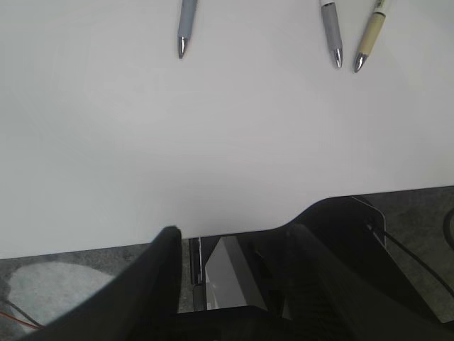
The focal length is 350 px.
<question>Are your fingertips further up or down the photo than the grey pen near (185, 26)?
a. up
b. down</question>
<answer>b. down</answer>
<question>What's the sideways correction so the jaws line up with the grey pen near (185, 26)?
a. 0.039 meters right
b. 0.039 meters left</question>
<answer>b. 0.039 meters left</answer>
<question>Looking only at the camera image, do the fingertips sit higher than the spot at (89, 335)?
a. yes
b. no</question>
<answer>a. yes</answer>
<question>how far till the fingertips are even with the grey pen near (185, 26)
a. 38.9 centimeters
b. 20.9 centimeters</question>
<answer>b. 20.9 centimeters</answer>
